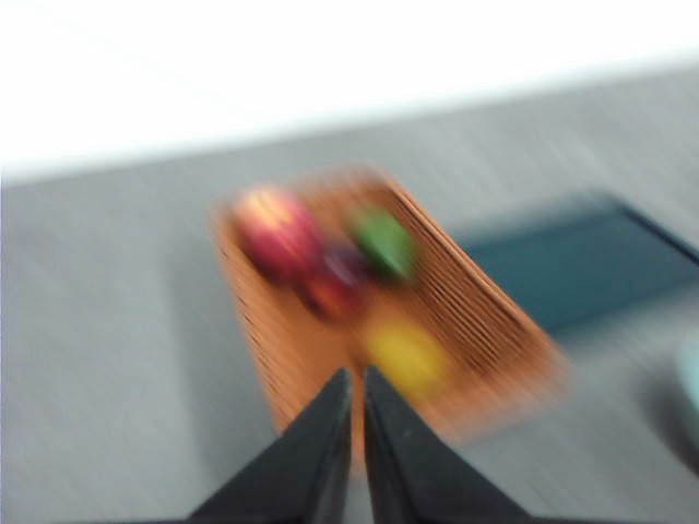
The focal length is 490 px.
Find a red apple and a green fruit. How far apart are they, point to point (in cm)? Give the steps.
Red apple: at (277, 228), depth ≈ 44.9 cm
Green fruit: at (384, 240), depth ≈ 45.6 cm
Difference in the image plane ≈ 9.8 cm
Depth difference = 45.6 - 44.9 = 0.7 cm
Straight-line distance = √(difference in the image plane² + depth difference²) = √(9.8² + 0.7²) = 9.8 cm
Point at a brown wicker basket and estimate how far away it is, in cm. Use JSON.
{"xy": [506, 362], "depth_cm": 37.5}
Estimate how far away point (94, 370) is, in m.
0.425
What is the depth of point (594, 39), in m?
0.898
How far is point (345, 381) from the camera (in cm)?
11.4
